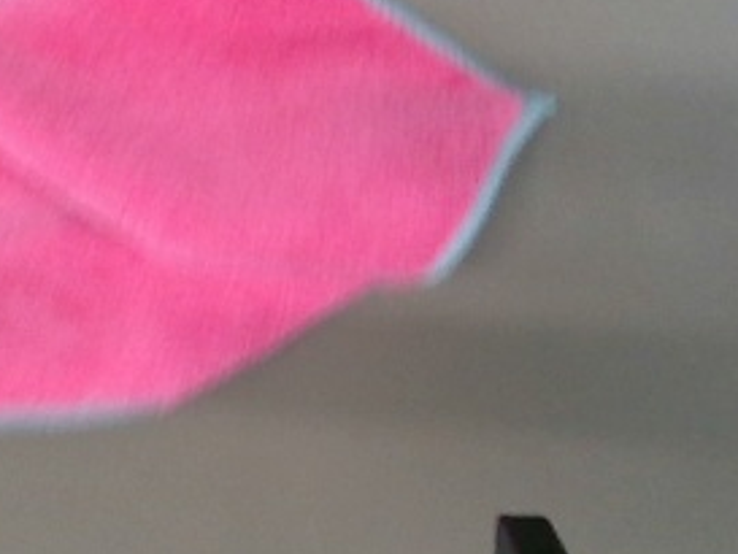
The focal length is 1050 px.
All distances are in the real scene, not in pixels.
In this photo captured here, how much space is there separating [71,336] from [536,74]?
16.8cm

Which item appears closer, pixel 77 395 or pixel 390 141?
pixel 390 141

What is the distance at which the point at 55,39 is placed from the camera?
29.5 cm

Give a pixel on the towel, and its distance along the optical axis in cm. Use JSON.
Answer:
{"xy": [106, 201], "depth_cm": 30.1}

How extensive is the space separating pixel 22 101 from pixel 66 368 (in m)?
0.092

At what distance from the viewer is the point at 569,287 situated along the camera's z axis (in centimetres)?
34.6

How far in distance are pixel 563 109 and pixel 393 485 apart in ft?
0.443

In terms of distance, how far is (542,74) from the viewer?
1.063 ft

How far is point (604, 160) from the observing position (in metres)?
0.335

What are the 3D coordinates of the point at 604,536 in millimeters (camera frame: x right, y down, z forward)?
(78, 86, 371)

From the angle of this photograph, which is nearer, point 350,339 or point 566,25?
point 566,25

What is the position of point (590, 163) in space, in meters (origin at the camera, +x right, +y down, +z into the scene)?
(0.069, -0.036, 0.335)

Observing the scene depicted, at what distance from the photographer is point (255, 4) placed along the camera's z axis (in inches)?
11.93

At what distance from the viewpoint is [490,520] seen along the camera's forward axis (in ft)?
1.199

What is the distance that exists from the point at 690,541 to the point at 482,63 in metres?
0.177

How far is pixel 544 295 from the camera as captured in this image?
13.59 inches

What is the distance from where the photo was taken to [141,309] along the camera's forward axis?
1.087 ft
